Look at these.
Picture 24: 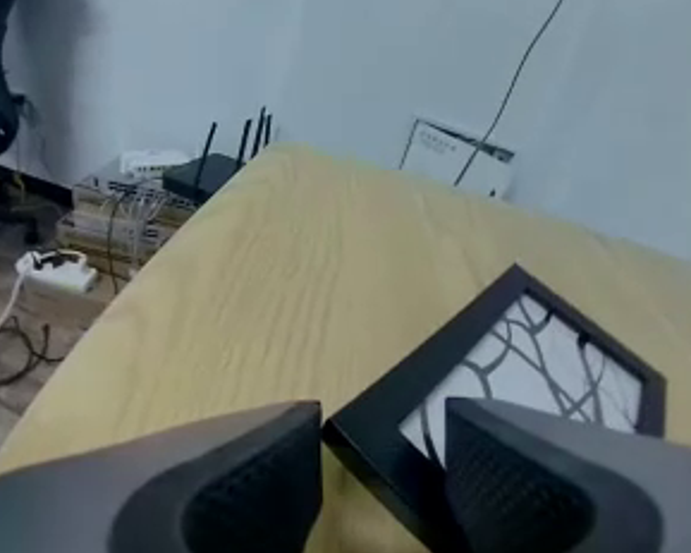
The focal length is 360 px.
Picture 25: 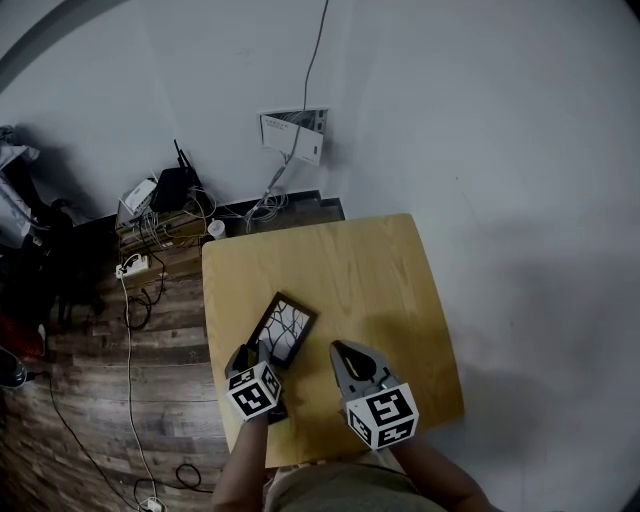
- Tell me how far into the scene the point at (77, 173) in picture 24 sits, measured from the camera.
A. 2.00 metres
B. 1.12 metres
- B
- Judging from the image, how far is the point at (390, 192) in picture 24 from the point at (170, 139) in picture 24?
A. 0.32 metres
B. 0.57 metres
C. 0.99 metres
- C
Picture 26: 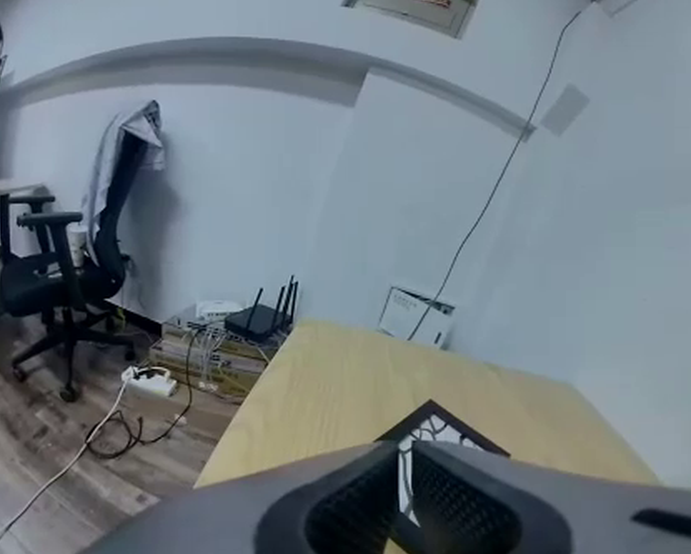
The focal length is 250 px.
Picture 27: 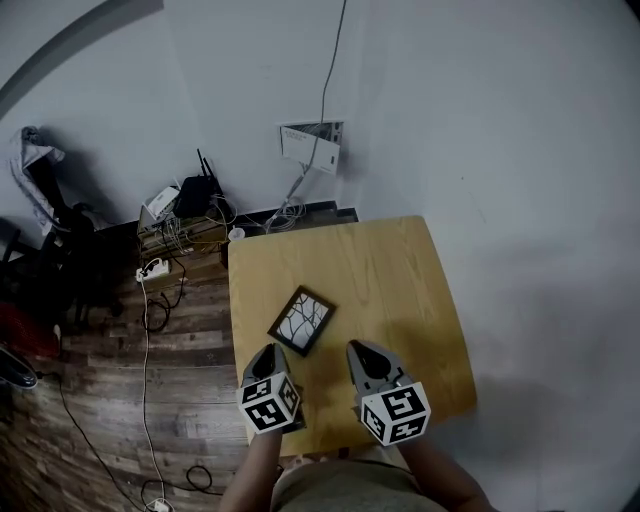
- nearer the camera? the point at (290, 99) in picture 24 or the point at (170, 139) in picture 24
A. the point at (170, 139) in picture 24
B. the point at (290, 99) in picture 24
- B
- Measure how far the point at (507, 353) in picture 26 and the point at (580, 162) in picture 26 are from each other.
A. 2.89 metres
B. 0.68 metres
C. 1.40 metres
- B
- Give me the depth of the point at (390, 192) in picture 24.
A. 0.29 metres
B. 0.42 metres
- A
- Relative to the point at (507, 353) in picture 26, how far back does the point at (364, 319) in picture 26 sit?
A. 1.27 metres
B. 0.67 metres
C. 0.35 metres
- C
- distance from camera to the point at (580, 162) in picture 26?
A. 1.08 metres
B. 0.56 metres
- B
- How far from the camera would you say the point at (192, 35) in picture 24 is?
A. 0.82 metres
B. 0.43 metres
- A
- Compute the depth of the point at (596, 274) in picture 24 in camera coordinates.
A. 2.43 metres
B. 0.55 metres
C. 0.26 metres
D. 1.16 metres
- C
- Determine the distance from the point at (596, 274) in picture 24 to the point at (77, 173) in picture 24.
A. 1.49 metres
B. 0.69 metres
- A
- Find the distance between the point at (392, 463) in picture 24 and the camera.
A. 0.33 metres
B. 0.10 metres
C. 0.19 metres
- B
